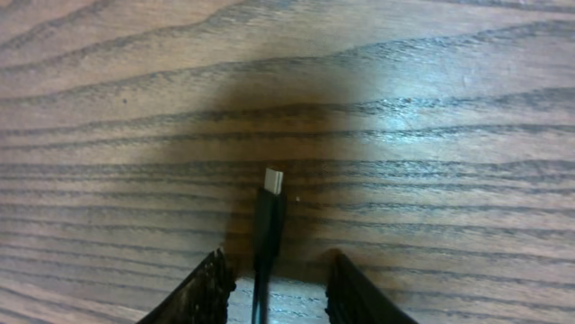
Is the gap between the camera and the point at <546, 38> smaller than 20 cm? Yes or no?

Yes.

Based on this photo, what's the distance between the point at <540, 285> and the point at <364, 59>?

Around 8.8 cm.

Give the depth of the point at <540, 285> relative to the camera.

Around 8.9 cm.

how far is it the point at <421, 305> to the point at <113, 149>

Around 11.8 cm.

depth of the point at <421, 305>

Around 9.4 cm.

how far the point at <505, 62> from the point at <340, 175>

Around 5.8 cm.

